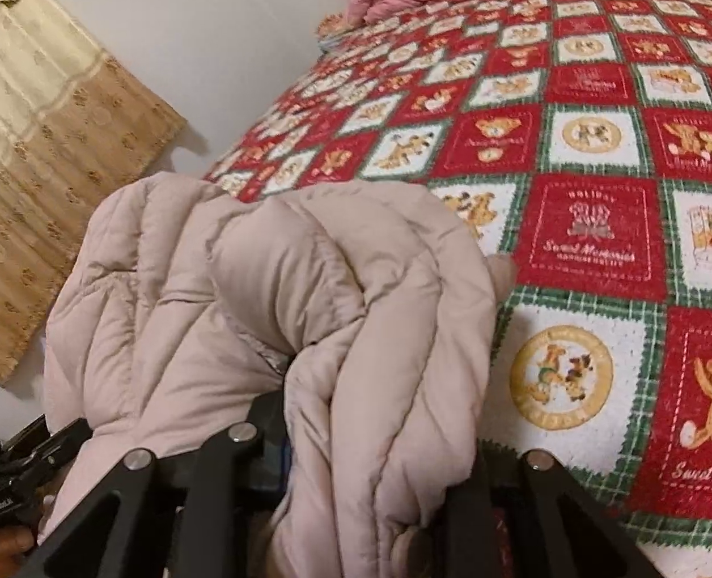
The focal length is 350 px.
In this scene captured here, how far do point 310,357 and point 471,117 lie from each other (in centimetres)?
28.9

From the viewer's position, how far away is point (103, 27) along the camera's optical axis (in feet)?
3.038

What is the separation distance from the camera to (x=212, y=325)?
0.105 meters

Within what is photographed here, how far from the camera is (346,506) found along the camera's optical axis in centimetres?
6.2

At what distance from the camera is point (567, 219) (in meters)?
0.170

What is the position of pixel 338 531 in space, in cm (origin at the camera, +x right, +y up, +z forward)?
(-0.3, -5.2, 6.1)

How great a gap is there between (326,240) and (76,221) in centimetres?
146.7

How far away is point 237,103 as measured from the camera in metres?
1.545

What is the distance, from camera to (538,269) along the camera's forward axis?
165mm

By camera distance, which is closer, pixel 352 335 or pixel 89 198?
pixel 352 335

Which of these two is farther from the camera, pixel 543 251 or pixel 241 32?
pixel 241 32

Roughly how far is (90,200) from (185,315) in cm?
144.1

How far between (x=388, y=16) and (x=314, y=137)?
2.688 ft

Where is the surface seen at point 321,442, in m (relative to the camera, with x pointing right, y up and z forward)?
(-0.007, -0.035, 0.073)

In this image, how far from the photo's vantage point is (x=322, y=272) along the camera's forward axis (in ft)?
0.305

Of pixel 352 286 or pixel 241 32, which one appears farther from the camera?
pixel 241 32

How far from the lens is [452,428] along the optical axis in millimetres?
68
